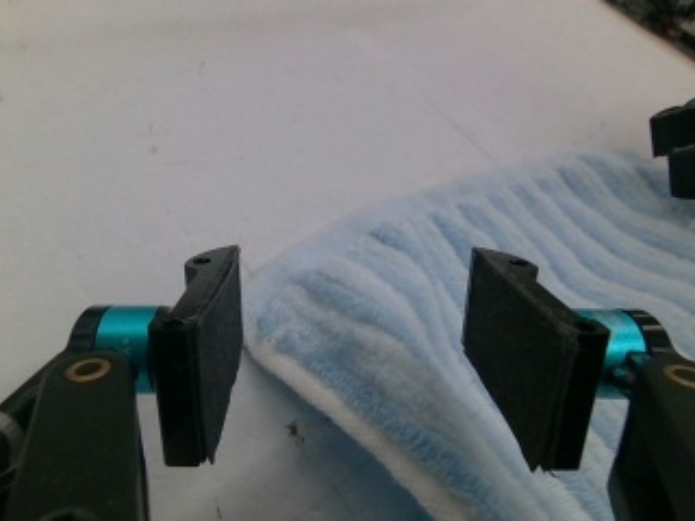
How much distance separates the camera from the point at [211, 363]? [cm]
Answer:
7.7 cm.
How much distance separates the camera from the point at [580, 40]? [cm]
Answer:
39.7 cm.
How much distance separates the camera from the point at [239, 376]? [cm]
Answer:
13.0 cm.
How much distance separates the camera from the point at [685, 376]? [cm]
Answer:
6.9 cm.
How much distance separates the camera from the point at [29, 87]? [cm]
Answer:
16.6 cm.
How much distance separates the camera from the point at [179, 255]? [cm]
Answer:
14.6 cm.
